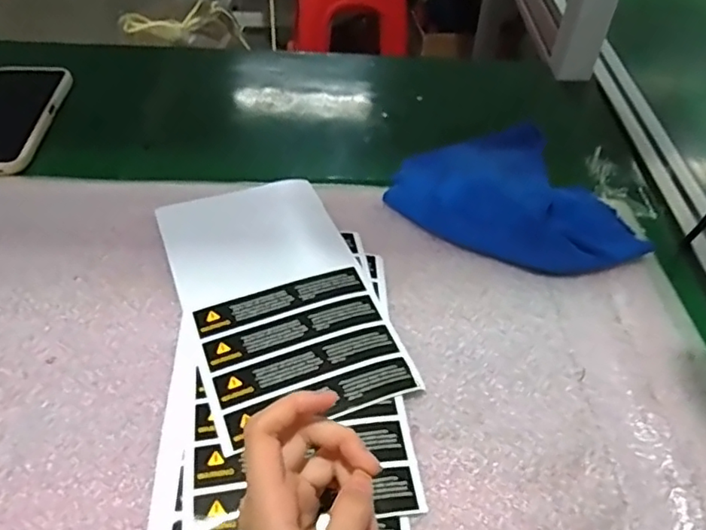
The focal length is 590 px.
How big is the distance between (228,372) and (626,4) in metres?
1.869

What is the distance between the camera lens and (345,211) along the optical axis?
0.485 metres

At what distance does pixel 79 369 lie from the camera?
380 millimetres

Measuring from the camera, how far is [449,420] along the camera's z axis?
0.360m

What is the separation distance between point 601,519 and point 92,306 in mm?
351

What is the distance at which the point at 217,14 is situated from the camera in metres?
1.843

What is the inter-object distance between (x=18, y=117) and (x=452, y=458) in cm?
53.7

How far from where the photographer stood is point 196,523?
0.310m

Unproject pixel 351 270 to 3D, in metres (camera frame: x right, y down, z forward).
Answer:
(-0.001, 0.004, 0.435)

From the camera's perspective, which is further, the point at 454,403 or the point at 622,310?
the point at 622,310

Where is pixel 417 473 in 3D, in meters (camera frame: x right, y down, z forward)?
(0.037, 0.119, 0.336)

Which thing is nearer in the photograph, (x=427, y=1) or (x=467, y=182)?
(x=467, y=182)

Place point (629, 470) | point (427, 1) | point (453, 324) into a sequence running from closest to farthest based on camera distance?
point (629, 470) < point (453, 324) < point (427, 1)

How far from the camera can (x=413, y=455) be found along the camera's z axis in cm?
34.1

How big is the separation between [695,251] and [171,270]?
42.2 centimetres

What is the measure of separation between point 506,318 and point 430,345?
0.203 feet

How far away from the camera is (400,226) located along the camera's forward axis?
1.579 ft

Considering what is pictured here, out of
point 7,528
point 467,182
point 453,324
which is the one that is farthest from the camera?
point 467,182

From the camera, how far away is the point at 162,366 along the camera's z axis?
383 mm

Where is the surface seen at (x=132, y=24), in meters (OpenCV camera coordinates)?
(-0.658, -0.716, 1.752)

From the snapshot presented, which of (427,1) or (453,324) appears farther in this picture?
(427,1)

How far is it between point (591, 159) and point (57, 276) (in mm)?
481

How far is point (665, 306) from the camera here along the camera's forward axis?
1.429 feet
